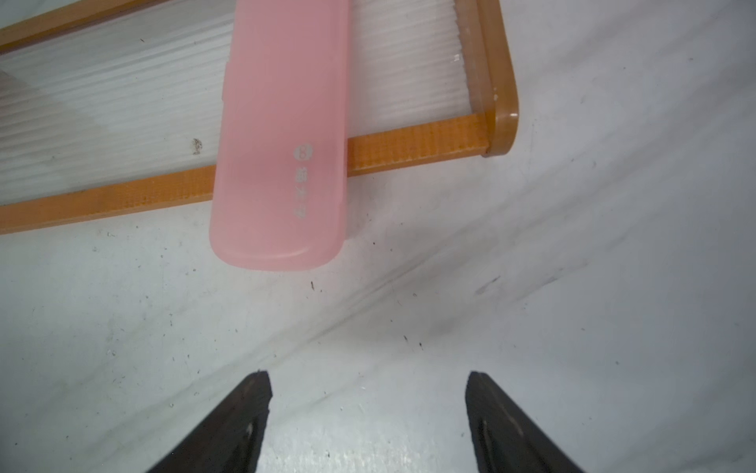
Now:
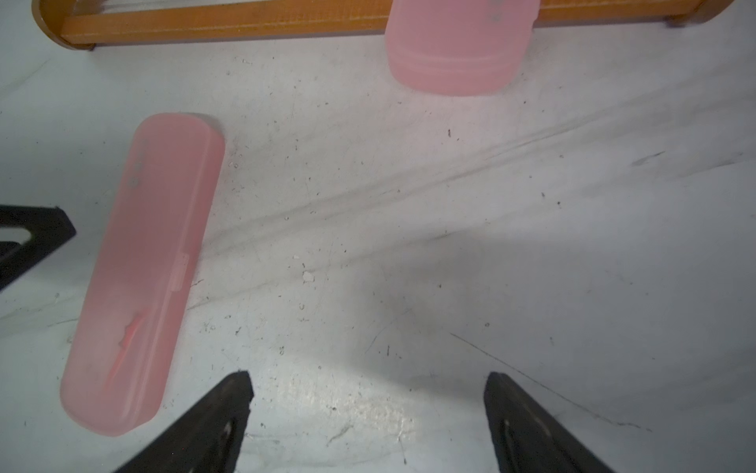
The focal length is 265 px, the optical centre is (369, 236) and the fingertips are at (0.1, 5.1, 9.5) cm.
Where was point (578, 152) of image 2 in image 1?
[428, 288]
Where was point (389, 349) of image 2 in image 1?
out of view
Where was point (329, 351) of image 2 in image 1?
out of view
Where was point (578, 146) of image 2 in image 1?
[426, 282]
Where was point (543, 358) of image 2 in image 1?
out of view
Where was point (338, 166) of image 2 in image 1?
[214, 338]
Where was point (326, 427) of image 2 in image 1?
out of view
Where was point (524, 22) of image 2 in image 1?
[331, 207]
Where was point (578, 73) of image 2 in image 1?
[414, 207]
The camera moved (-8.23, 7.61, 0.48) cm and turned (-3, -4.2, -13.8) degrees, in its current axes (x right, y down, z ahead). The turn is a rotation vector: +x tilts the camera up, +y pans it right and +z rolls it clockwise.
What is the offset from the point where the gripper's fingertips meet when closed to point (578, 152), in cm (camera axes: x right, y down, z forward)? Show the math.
Match in image 1: (428, 288)
Lens distortion: small
With the camera's turn undone = (428, 288) rotated by (3, 4.2, 13.8) degrees = (435, 290)
Parallax in x = 435 - 578 = -143 px
Pixels from centre = 435 - 369 = 66 px
Depth = (focal length * move right - pixels from centre * move ahead) / parallax = (265 * (-8.23) - 66 * 0.48) / (-143) = (-2180.95 - 31.68) / (-143) = -2212.63 / (-143) = 15.5 cm
Right of the camera ≈ 12.2 cm
Down from the camera ≈ -4.6 cm
From the fingertips = (right, down, depth) - fingertips = (12.2, -4.6, 15.5) - (0.1, 5.1, 9.5) = (12.1, -9.7, 6.0) cm
Between the fingers? no
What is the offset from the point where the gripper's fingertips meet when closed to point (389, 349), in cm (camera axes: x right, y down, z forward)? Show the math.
Match in image 1: out of view, so can't triangulate
Depth ≈ 16.0 cm
Right of the camera ≈ 1.2 cm
Down from the camera ≈ 6.4 cm
From the fingertips = (right, down, depth) - fingertips = (1.2, 6.4, 16.0) - (0.1, 5.1, 9.5) = (1.1, 1.3, 6.5) cm
Between the fingers? no
